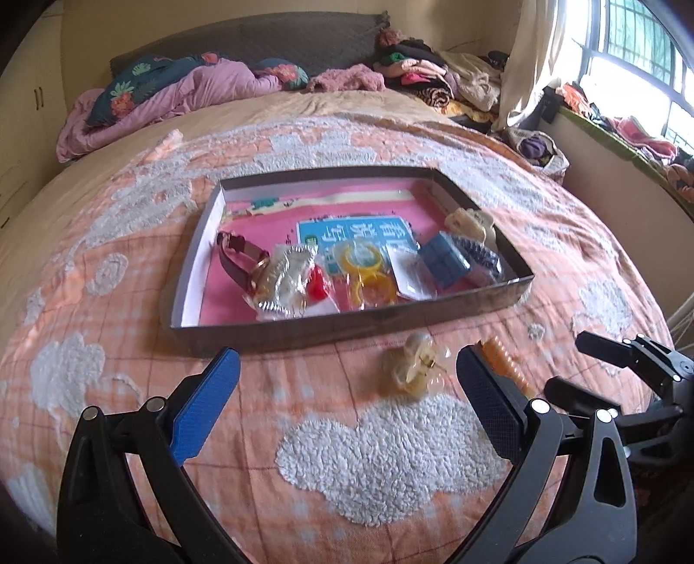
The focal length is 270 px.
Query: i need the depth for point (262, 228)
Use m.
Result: 0.284 meters
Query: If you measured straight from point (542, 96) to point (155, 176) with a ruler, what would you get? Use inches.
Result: 83.4 inches
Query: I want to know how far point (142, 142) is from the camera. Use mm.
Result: 681 millimeters
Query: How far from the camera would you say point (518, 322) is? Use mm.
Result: 211 millimeters
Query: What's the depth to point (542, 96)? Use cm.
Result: 112.5 centimeters
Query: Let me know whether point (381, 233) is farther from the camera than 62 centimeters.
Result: no
